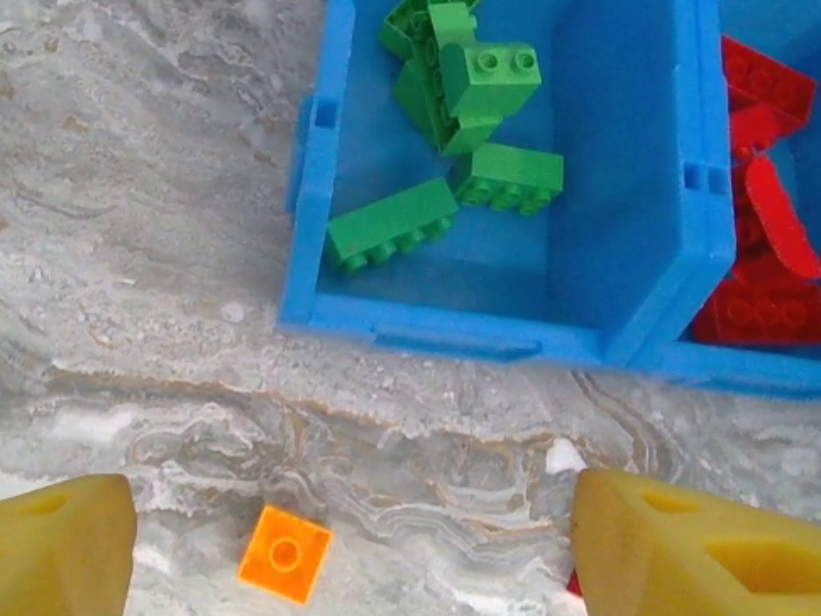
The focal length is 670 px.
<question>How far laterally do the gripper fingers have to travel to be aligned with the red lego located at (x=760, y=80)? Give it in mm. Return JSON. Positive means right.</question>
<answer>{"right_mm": 237}</answer>
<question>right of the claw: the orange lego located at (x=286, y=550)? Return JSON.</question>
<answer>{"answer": false}</answer>
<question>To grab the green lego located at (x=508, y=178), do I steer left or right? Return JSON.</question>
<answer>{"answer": "right"}</answer>
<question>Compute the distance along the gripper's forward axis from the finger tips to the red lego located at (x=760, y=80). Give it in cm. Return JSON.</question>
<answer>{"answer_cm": 32.1}</answer>
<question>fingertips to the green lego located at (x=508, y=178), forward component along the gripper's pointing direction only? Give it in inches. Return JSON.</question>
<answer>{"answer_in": 9.6}</answer>
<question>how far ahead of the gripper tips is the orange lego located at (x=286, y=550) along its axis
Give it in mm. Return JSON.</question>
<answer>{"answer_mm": 132}</answer>
